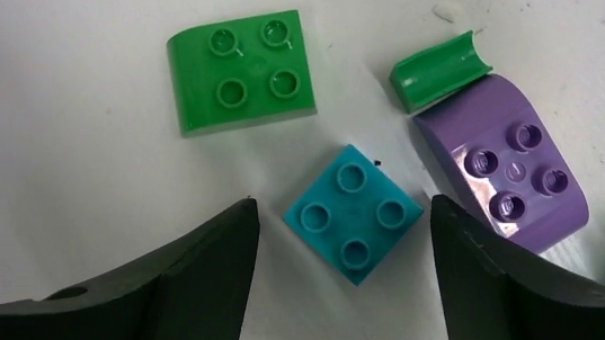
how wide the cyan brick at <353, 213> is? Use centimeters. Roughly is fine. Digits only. 3
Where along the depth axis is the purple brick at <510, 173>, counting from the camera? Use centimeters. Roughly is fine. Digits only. 14
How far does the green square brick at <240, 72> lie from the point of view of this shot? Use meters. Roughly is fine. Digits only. 0.14
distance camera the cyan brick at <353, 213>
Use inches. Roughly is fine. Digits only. 5
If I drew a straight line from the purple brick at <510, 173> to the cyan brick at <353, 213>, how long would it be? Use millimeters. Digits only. 50
